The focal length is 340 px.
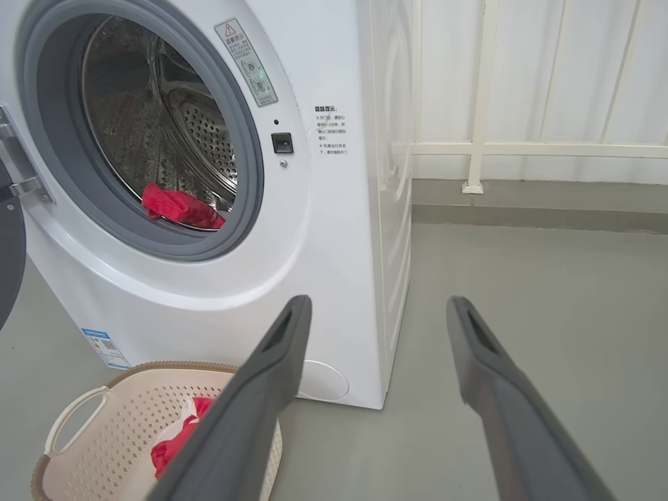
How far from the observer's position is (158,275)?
57.5cm

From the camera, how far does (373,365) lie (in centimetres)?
51.9

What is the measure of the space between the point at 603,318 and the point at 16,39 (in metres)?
1.11

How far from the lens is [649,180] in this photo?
1162 mm

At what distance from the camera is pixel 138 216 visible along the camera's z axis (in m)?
0.59

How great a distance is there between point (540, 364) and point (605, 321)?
8.97 inches

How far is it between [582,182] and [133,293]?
1459mm

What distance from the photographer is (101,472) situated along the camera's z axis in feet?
1.72

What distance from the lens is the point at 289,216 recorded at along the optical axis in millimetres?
444

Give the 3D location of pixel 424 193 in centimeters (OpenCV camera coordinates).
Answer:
(33.9, -21.7, 129.0)

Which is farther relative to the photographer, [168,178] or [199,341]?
[168,178]

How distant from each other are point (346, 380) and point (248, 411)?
1.701ft

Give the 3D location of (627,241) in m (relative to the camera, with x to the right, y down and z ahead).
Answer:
(0.911, -0.032, 0.975)

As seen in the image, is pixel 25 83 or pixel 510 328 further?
pixel 510 328

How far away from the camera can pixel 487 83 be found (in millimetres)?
1095

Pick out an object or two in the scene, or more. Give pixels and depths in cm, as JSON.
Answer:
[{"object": "white railing", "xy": [584, 149], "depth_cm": 108.3}]

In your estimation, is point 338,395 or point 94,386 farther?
point 94,386

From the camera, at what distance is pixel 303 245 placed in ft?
1.44
